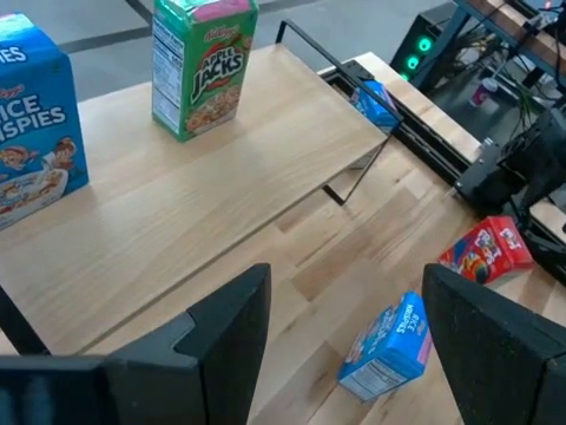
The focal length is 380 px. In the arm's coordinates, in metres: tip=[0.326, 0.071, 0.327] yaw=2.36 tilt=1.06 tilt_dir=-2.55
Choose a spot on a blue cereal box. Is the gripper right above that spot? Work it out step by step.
Blue cereal box: pixel (10, 131)
Spot straight below the gripper: (235, 416)
Offset right in the image: about -0.165 m
Offset up in the image: about 0.121 m
Image right, in the arm's axes = (cos(yaw), sin(yaw)) = (cos(2.36), sin(2.36)) = (-0.710, 0.704)
Image up, in the arm's axes = (-sin(yaw), cos(yaw)) = (-0.704, -0.710)
Move = offset right * image right + offset up * image up = -0.165 * (-0.710, 0.704) + 0.121 * (-0.704, -0.710) = (0.032, -0.202) m
Goal = tip + move = (0.326, 0.071) + (0.032, -0.202) = (0.358, -0.131) m
Distance to move = sqrt(0.032^2 + (-0.202)^2) = 0.205 m
Lined up (within 0.02 m)? 0.205 >= 0.02, so no
